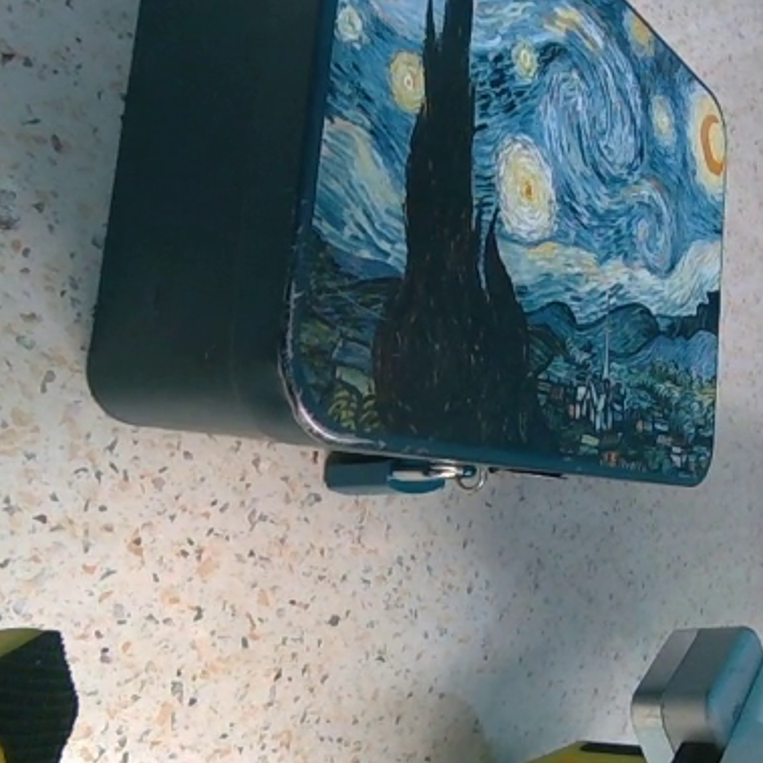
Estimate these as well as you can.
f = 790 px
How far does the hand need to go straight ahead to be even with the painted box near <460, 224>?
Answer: That'd be 86 mm.
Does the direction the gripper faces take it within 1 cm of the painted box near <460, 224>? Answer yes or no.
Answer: no
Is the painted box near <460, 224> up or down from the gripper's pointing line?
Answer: Shift up.
